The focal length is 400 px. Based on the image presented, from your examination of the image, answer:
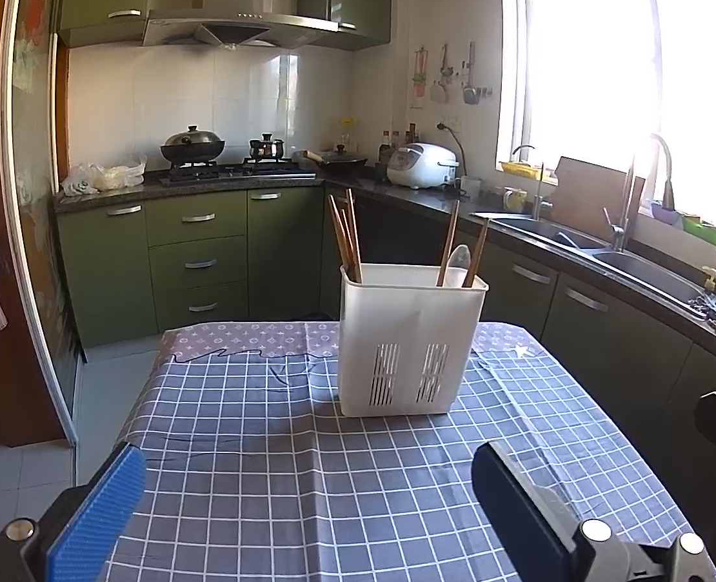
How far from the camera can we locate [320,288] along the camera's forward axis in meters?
2.14

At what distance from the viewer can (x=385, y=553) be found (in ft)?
0.87

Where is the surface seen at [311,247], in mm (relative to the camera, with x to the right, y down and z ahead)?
(-238, -226, 2034)

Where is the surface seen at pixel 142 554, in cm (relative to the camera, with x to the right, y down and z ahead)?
(-16.4, 20.4, 22.5)

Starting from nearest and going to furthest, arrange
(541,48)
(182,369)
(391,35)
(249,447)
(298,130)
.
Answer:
(249,447) < (182,369) < (541,48) < (391,35) < (298,130)

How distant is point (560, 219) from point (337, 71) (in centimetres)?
170.4

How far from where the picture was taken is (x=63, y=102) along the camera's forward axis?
57.18 inches

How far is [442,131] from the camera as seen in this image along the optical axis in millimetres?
1932

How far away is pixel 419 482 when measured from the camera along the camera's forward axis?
34.1 centimetres

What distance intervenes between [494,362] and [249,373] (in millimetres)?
351

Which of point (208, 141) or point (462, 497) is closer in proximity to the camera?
point (462, 497)

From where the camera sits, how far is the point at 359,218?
5.627 ft

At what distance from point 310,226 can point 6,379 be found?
1537 millimetres

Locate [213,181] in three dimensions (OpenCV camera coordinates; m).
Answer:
(-0.642, -0.515, 1.687)

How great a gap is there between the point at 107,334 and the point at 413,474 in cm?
176.6

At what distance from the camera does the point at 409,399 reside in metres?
0.42

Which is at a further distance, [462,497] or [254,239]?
[254,239]

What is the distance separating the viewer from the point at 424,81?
6.410 feet

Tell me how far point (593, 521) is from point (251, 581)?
0.26 meters

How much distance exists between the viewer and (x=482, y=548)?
0.27 metres

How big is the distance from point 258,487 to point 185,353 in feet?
0.87

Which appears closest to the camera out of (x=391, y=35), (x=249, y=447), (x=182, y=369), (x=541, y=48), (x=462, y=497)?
(x=462, y=497)

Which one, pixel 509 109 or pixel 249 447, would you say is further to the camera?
pixel 509 109
